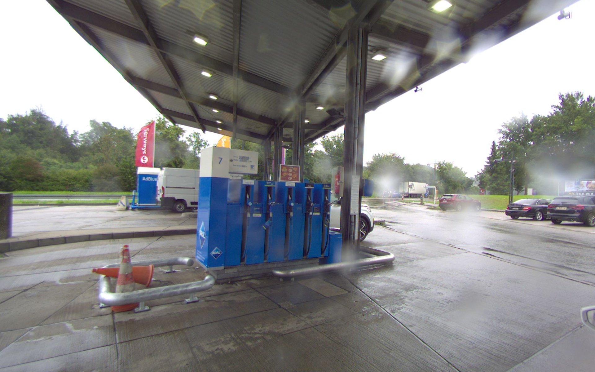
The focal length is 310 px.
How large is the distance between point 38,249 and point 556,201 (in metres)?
22.5

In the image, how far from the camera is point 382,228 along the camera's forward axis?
37.2 feet

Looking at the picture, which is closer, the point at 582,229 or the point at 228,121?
the point at 582,229

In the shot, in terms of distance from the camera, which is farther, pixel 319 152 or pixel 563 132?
pixel 319 152

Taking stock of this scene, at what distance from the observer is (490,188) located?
45869mm

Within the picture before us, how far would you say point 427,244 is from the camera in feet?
26.5

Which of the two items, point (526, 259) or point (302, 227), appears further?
point (526, 259)

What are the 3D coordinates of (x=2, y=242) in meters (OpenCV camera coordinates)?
(-6.57, 1.16, 6.76)

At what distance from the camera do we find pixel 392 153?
7878cm

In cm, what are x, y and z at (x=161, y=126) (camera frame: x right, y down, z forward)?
(-1865, -805, 4125)

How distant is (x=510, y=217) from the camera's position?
64.8ft

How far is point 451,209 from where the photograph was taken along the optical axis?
2763cm

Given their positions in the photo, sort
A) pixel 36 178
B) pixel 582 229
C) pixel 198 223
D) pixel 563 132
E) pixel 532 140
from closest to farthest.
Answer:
pixel 198 223
pixel 582 229
pixel 36 178
pixel 563 132
pixel 532 140

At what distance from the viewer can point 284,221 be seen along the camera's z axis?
5376mm

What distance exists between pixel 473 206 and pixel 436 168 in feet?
165

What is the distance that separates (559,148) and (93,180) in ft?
218

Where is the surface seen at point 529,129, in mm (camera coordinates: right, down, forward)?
(36556, -9045, 48479)

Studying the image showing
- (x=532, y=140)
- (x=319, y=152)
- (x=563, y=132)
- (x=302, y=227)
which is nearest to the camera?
(x=302, y=227)

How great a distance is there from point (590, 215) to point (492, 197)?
24.3m

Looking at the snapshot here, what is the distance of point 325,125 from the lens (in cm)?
1981

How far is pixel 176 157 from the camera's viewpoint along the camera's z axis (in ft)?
138

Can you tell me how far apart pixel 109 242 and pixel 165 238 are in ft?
4.26

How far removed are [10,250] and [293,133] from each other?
8.86 meters
